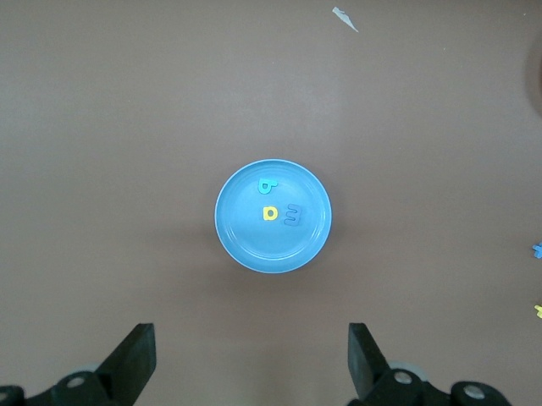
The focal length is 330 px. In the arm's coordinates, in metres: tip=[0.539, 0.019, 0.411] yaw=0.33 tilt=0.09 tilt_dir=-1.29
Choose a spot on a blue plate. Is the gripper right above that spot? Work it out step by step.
Blue plate: pixel (273, 206)
Going straight down, the gripper lands at: (268, 200)
Gap right in the picture ≈ 0.008 m
Gap up in the picture ≈ -0.011 m
Picture right, in the arm's axes = (cos(yaw), sin(yaw)) = (cos(0.33), sin(0.33)) = (0.946, 0.324)
Picture up, in the arm's axes = (-sin(yaw), cos(yaw)) = (-0.324, 0.946)
Move = gap right × picture right + gap up × picture up = 0.008 × (0.946, 0.324) + (-0.011) × (-0.324, 0.946) = (0.011, -0.008) m
Target = tip + move = (0.539, 0.019) + (0.011, -0.008) = (0.550, 0.011) m
Distance to move = √(0.011² + (-0.008)²) = 0.014 m
Lined up (within 0.02 m)? 0.014 < 0.02, so yes
